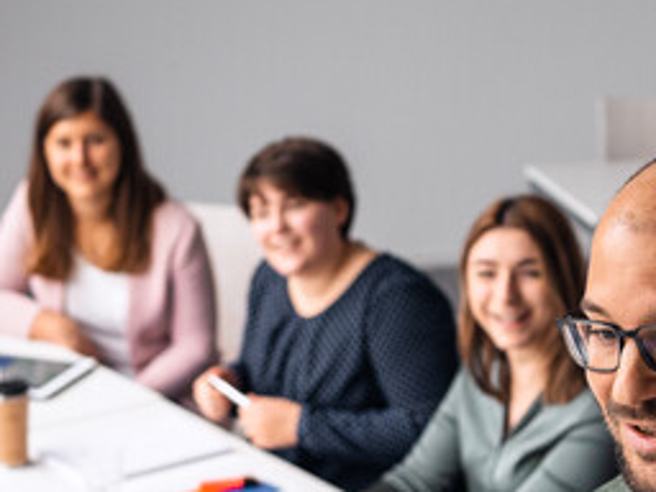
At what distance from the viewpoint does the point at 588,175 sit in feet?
19.7

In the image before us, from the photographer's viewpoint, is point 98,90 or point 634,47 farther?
point 634,47

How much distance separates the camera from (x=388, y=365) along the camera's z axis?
3.43 m

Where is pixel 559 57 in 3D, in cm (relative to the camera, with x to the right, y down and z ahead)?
(104, -85, 756)

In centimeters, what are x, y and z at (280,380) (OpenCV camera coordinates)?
(-11, 30, 367)

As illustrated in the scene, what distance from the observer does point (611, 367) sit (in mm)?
1369

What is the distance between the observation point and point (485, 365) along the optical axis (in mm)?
2933

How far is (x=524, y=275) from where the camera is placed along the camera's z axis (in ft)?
9.20

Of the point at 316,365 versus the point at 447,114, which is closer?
the point at 316,365

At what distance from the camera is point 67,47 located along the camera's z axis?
6940 millimetres

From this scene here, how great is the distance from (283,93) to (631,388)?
19.6 ft

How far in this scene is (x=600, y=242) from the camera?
1.39 meters

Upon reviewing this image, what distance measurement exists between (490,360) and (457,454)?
0.23m

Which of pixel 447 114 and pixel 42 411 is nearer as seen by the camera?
pixel 42 411

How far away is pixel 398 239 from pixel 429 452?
451 centimetres

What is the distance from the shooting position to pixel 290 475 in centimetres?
315

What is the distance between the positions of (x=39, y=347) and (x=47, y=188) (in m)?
0.41

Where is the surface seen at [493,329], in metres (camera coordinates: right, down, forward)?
(0.28, 0.14, 2.83)

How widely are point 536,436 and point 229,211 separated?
1.75 meters

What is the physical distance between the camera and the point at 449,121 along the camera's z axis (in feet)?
24.6

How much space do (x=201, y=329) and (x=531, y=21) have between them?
12.5 ft
